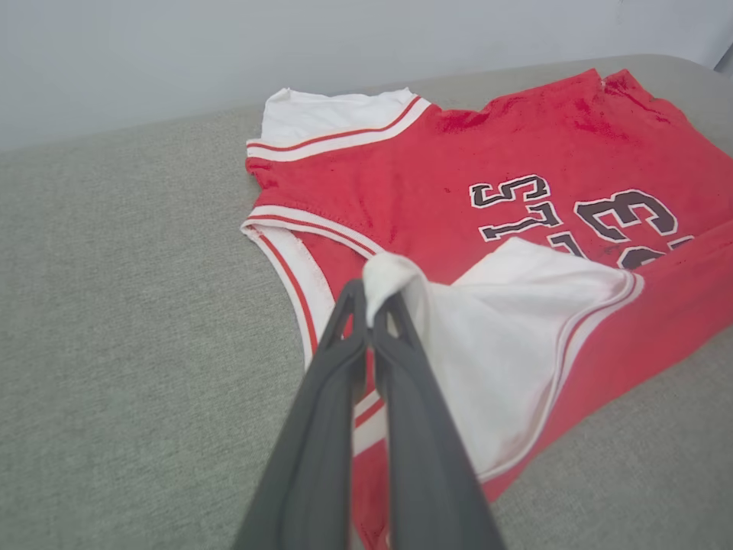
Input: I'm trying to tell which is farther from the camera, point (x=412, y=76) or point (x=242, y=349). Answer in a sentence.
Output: It's point (x=412, y=76).
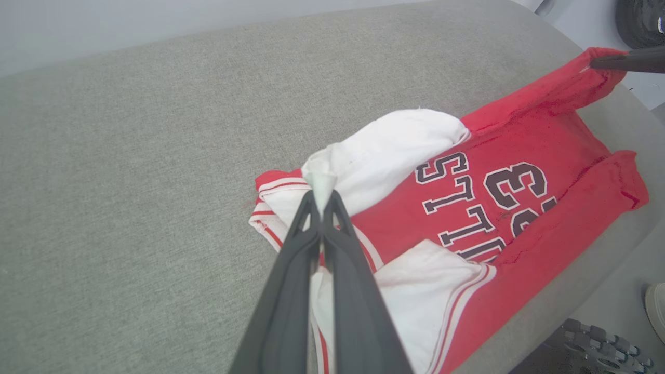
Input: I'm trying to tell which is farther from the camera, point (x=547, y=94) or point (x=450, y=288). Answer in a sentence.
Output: It's point (x=547, y=94).
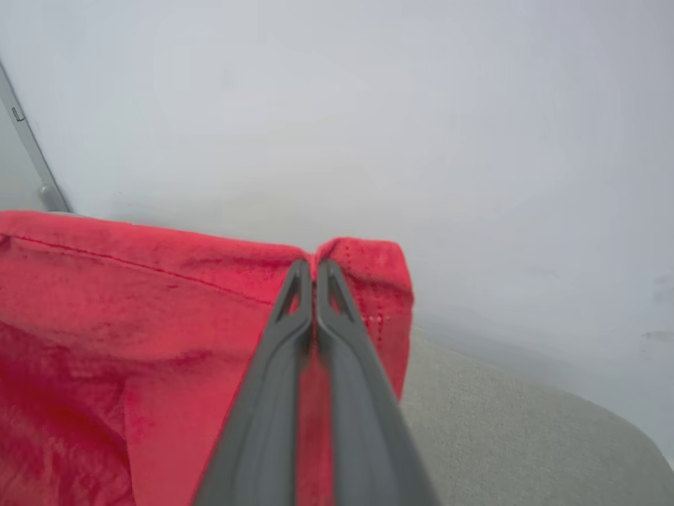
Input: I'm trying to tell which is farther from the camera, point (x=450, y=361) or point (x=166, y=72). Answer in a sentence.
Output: It's point (x=166, y=72).
